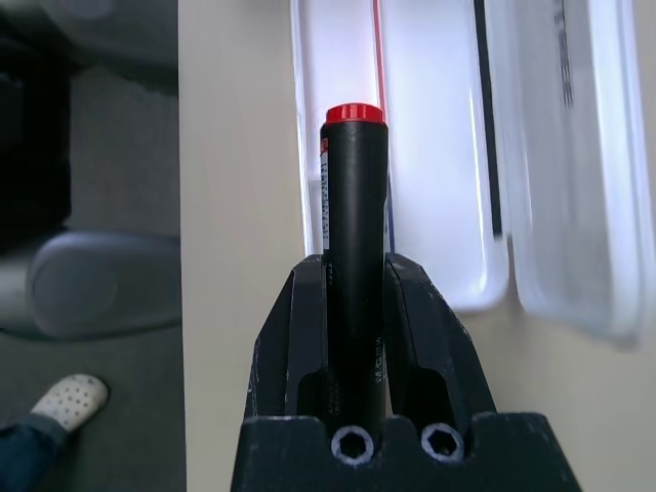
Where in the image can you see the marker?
(354, 204)

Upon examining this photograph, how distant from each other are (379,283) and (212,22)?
15.5cm

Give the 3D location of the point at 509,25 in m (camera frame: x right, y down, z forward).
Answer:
(0.080, -0.093, 0.170)

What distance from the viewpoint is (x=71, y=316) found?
0.994 feet

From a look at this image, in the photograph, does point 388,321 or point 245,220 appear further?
point 245,220

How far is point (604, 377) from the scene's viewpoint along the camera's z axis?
0.182 metres

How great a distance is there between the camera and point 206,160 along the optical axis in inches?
7.38

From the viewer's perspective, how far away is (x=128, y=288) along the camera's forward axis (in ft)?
1.094

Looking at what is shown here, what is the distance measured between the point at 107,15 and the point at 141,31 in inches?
1.15

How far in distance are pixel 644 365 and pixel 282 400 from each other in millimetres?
191

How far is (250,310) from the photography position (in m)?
0.185

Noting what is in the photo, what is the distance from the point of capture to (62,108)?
0.340 metres

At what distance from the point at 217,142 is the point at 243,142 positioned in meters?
0.012

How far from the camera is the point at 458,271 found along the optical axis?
0.592 ft

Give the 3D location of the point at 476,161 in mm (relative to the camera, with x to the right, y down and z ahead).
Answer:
(71, -38, 184)

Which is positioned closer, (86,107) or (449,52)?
(449,52)

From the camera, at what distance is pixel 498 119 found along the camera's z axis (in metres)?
0.177

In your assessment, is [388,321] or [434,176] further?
[434,176]
